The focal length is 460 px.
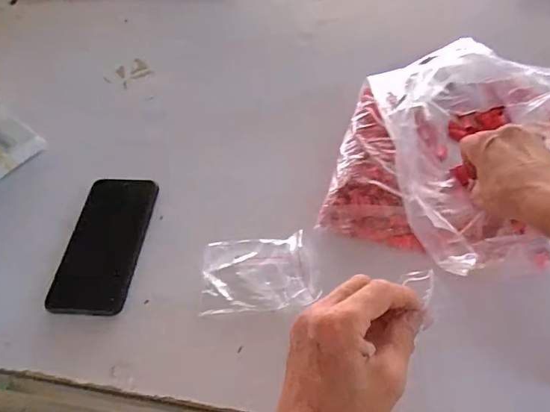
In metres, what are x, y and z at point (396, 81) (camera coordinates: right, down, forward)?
(0.137, -0.140, 0.514)

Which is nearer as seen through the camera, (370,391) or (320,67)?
(370,391)

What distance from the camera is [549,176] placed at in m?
0.358

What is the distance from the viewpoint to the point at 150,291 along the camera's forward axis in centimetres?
46.7

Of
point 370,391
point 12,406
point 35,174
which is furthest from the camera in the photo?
point 12,406

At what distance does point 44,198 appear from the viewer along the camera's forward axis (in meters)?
0.602

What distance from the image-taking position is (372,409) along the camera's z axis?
0.278m

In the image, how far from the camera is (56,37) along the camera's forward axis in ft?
2.451

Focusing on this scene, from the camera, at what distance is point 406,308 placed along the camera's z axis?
0.324 m

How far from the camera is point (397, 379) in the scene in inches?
11.44

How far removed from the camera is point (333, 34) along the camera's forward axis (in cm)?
79.6

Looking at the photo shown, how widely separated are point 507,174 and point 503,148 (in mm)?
32

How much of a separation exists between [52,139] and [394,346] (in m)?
0.507

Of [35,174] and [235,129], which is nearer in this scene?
[35,174]

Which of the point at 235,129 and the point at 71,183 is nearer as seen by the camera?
the point at 71,183

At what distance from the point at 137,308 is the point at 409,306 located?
10.48 inches

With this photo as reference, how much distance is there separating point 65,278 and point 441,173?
1.311 feet

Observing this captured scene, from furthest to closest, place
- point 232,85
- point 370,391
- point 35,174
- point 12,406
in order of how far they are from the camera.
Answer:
point 12,406 > point 232,85 > point 35,174 > point 370,391

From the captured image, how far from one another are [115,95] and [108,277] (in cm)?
30.6

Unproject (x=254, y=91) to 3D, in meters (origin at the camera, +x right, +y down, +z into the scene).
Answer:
(-0.034, -0.193, 0.782)

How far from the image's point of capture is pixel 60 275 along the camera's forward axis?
47.3cm

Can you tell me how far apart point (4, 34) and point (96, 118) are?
0.894 feet

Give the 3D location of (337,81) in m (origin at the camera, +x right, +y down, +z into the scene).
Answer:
(0.110, -0.219, 0.810)
